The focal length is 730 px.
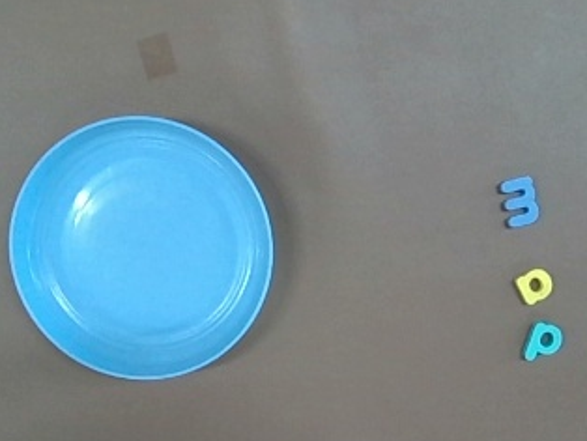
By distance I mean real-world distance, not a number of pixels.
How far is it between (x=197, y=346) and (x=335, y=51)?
0.815ft

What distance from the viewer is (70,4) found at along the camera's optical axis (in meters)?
0.558

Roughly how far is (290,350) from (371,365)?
65mm

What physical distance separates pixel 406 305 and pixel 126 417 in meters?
0.244

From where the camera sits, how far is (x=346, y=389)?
22.55 inches

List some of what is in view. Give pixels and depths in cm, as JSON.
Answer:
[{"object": "blue plate", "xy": [143, 247], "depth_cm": 56.3}]

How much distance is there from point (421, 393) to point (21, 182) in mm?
356

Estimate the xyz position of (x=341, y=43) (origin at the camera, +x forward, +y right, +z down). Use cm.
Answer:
(55.7, 3.6, -13.1)

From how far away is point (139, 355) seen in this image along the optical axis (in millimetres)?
561

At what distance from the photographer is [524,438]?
1.880 feet

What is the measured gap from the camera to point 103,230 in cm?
56.2

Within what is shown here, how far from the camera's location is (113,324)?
1.859ft

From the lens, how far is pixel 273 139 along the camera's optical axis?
0.562 metres

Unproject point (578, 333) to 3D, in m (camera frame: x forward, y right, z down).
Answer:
(0.567, 0.226, 0.090)

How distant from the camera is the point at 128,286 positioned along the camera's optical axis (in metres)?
0.565
